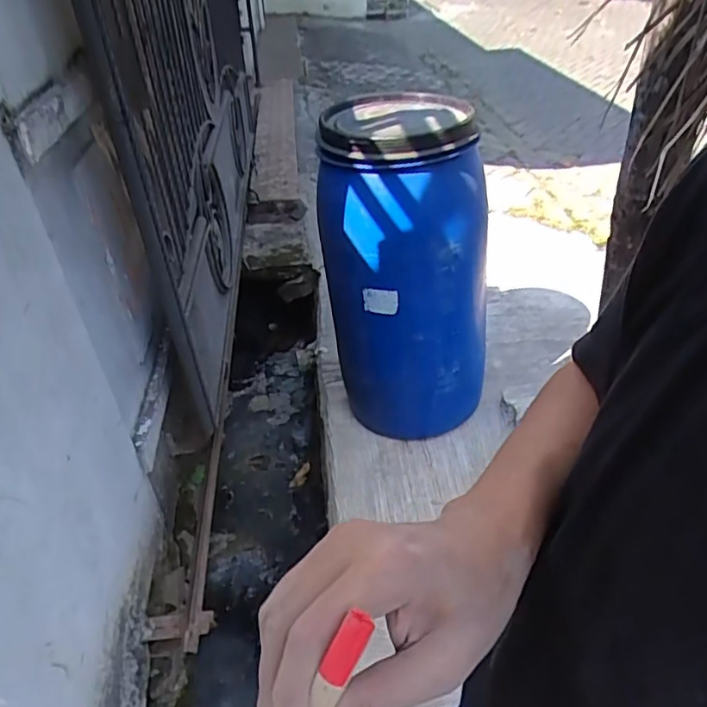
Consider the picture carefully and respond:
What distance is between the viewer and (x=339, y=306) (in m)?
1.62

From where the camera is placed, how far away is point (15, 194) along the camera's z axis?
1.04m

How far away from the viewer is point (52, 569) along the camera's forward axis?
106.6 centimetres

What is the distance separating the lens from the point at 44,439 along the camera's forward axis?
40.64 inches

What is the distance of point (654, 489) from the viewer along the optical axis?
262 mm

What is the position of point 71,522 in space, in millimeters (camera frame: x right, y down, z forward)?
(-566, 339, 1173)

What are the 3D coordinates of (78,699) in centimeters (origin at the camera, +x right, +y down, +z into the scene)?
(-51.3, 64.7, 109.0)

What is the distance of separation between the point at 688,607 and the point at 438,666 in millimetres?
108

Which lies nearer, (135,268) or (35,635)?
(35,635)

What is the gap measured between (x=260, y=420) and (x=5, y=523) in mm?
1643

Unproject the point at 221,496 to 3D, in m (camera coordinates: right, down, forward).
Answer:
(-0.499, 0.538, 2.200)

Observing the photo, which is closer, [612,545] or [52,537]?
[612,545]

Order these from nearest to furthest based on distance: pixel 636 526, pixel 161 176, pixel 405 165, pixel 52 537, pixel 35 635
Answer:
pixel 636 526 → pixel 35 635 → pixel 52 537 → pixel 405 165 → pixel 161 176

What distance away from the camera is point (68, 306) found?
1233mm

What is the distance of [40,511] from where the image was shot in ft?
3.31

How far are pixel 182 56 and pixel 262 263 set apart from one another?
3.674ft

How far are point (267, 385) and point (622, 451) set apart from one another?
2451 millimetres

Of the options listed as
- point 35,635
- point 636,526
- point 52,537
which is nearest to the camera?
point 636,526

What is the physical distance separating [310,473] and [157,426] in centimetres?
77.7

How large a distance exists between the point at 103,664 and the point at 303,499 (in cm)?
105.1

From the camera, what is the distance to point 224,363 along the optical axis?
6.856ft

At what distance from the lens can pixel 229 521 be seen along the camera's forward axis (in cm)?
214.5

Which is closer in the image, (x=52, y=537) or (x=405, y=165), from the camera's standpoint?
(x=52, y=537)
